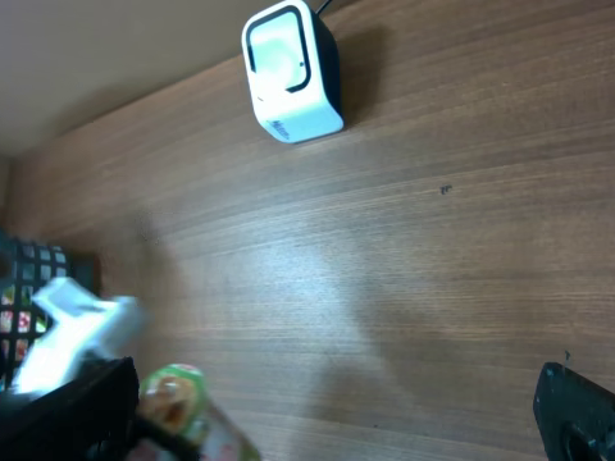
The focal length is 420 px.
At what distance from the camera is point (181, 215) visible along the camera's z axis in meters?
0.587

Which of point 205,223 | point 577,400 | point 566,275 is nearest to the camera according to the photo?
point 577,400

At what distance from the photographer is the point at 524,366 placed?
319mm

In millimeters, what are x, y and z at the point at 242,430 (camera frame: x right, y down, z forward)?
(-71, 221, 463)

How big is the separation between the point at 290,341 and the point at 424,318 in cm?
15.2

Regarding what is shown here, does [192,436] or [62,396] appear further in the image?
[192,436]

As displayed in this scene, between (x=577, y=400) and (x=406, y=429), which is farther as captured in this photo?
(x=406, y=429)

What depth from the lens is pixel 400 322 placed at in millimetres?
384

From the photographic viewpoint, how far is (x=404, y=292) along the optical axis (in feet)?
1.268

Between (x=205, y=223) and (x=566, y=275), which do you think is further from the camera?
(x=205, y=223)

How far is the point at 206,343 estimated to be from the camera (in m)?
0.517

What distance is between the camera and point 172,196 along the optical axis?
608 millimetres

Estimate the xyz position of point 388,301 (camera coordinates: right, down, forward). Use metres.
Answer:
(0.078, 0.068, 0.394)

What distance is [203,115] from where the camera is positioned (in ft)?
1.972

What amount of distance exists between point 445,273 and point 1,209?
950 mm

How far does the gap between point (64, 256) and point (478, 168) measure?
0.603 metres

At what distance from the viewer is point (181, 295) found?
55.8 cm

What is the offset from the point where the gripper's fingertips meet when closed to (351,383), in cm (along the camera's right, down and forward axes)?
(3.7, 11.4, 30.6)

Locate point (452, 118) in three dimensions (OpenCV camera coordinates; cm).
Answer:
(14.0, -10.8, 38.9)

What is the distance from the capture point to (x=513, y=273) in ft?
1.103

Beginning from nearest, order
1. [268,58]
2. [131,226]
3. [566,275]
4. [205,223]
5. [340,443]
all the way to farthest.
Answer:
[566,275], [340,443], [268,58], [205,223], [131,226]

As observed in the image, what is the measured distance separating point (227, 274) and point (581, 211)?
1.252 ft

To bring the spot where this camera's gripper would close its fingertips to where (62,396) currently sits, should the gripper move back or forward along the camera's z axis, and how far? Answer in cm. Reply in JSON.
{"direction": "back", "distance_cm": 1.9}

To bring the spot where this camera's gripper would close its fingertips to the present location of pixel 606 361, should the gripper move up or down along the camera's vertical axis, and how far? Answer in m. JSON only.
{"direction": "down", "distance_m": 0.062}

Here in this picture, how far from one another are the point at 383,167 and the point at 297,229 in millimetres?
120

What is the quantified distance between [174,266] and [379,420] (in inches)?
13.37

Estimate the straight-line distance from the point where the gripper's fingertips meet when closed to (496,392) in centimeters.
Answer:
29.3
